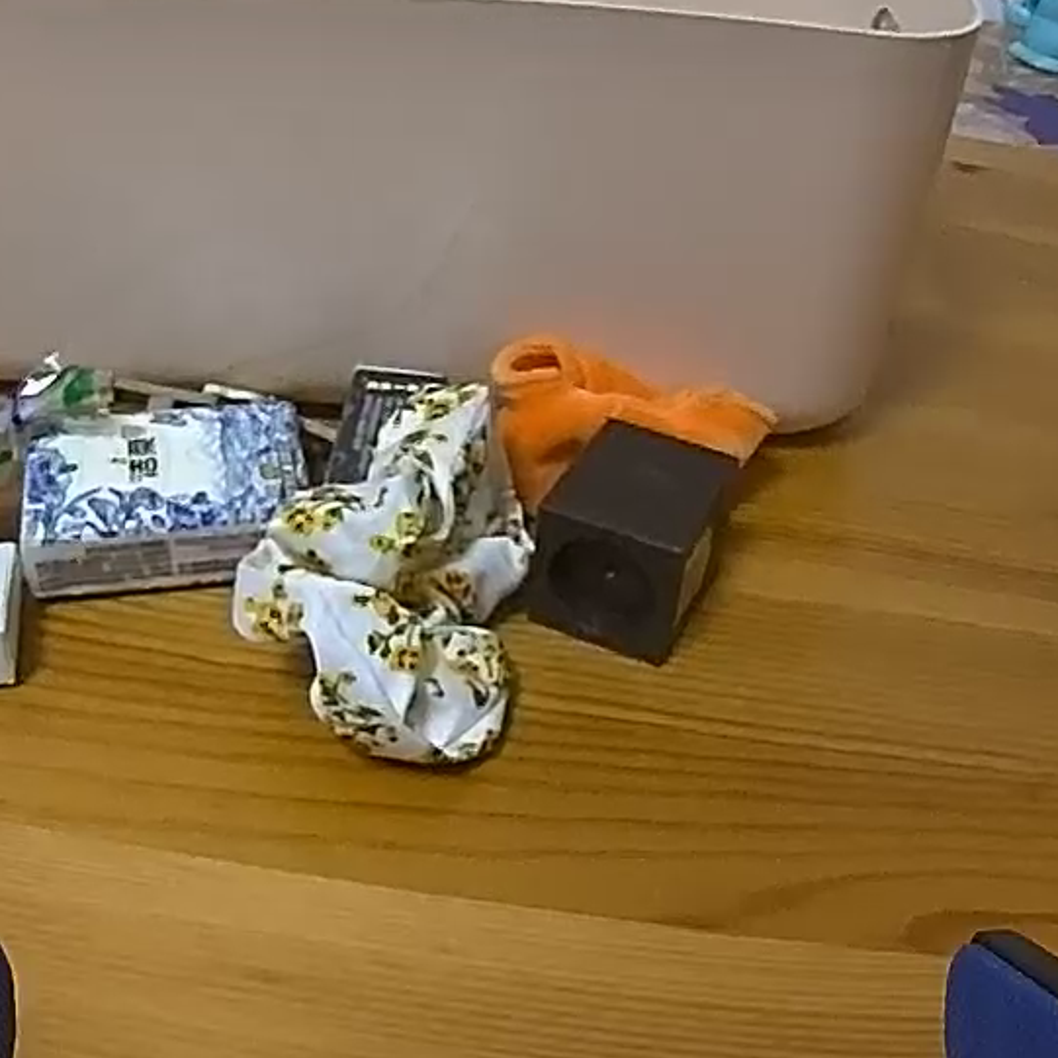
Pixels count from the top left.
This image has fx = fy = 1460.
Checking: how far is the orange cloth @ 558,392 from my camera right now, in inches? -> around 13.3 inches
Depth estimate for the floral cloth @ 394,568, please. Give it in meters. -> around 0.283 meters
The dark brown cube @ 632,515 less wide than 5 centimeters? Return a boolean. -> true
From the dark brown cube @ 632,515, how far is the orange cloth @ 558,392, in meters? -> around 0.048 meters
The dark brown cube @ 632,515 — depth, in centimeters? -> around 30.4 centimeters
